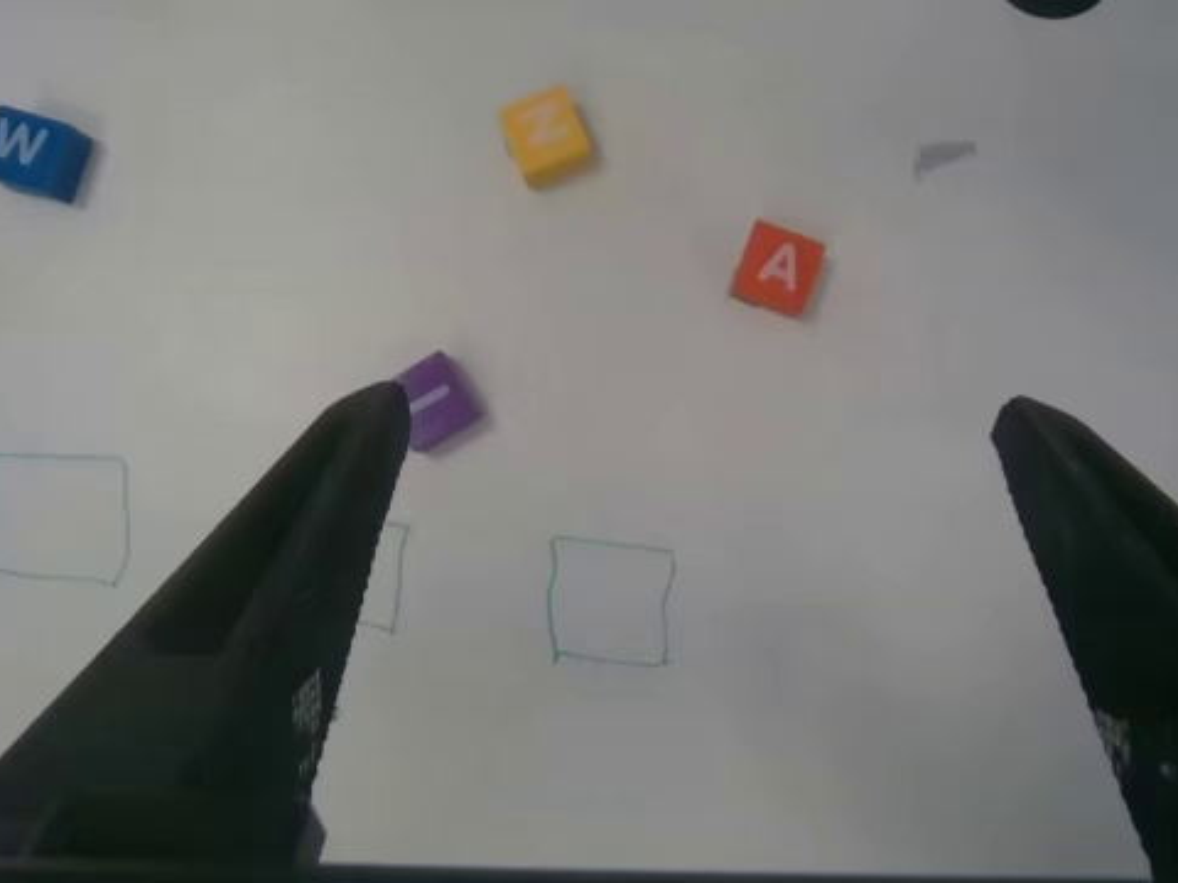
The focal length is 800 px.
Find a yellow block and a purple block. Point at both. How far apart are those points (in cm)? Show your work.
Yellow block: pixel (543, 131), depth ≈ 31.9 cm
Purple block: pixel (445, 413), depth ≈ 31.3 cm
Difference across the image ≈ 12.0 cm
Depth difference = 31.9 - 31.3 = 0.6 cm
Straight-line distance = √(difference across the image² + depth difference²) = √(12.0² + 0.6²) = 12.0 cm
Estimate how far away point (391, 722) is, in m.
0.32
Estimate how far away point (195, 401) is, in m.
0.33
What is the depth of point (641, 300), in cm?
33.2
